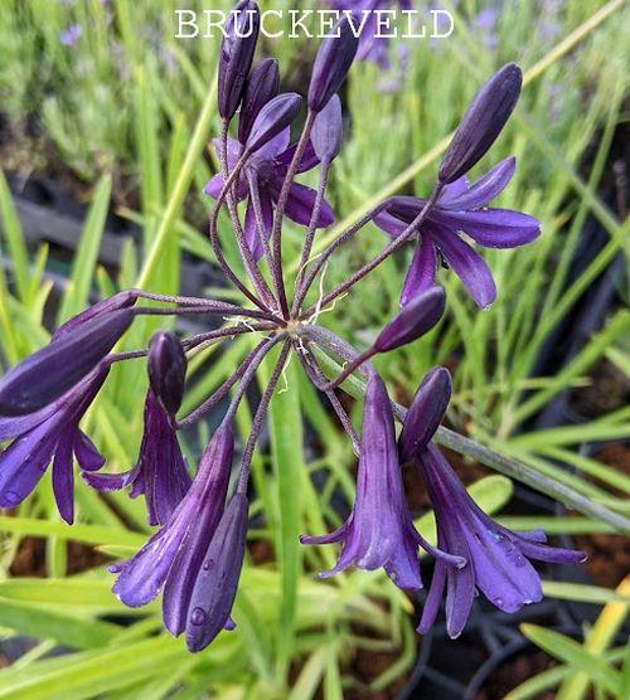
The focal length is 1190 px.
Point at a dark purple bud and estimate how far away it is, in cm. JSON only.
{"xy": [218, 577], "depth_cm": 22.0}
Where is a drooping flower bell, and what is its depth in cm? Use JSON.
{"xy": [469, 526], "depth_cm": 23.6}
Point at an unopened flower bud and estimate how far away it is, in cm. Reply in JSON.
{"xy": [481, 122], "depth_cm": 23.5}
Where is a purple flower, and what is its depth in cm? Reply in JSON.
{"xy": [182, 539], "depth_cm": 22.7}
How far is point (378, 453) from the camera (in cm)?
22.4
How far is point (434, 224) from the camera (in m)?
0.258
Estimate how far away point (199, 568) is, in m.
0.223
